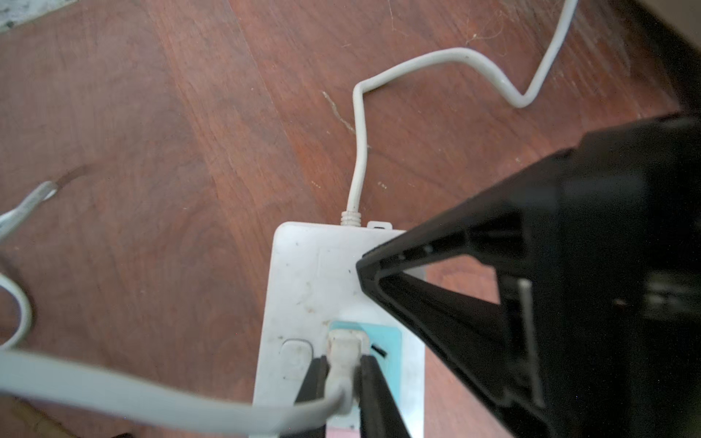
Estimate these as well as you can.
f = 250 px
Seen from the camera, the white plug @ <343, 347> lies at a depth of 3.7 inches.
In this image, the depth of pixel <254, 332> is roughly 5.8 inches.
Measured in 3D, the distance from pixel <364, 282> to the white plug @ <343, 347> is 1.2 inches.
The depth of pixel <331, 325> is 4.8 inches.
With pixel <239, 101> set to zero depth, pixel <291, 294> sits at -1.8 inches.
